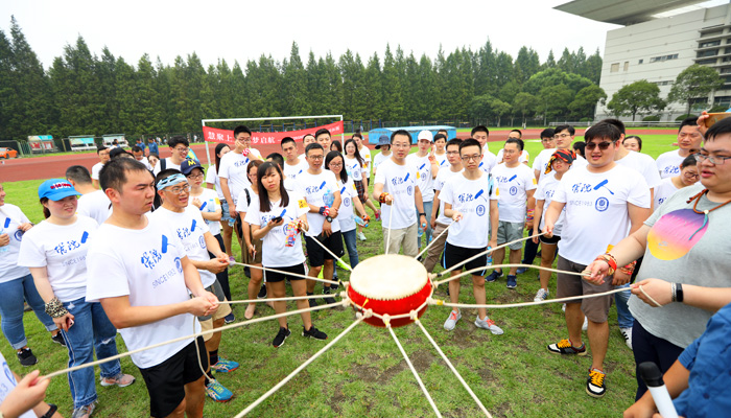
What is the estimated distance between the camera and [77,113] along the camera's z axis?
39969mm

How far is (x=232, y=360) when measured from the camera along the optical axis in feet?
12.2

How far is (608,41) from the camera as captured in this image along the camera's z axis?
5681 cm

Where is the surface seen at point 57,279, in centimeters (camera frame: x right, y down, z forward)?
(-288, 66, 287)

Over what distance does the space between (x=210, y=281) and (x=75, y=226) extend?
1337mm

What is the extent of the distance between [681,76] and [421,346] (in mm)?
62424

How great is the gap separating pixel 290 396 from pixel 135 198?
2472 millimetres

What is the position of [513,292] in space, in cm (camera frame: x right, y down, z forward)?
(241, 135, 497)

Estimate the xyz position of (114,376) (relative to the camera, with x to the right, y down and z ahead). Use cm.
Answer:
(-280, 187, 340)

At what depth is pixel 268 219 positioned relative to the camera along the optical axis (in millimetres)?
3658

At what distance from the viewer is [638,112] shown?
46781 mm

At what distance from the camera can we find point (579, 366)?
3.41 meters

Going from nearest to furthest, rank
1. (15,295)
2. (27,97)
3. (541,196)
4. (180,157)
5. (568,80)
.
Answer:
(15,295)
(541,196)
(180,157)
(27,97)
(568,80)

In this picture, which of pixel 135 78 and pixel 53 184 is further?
pixel 135 78

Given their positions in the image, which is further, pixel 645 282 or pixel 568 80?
pixel 568 80

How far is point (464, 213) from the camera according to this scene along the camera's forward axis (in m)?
3.89

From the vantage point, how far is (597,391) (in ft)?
9.78

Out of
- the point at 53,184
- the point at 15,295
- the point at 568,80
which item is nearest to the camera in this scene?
the point at 53,184

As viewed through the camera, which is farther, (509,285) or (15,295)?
(509,285)

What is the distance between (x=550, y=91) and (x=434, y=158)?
59180mm

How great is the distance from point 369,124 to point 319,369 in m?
48.1

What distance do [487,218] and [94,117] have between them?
5425 centimetres

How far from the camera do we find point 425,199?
6.12m
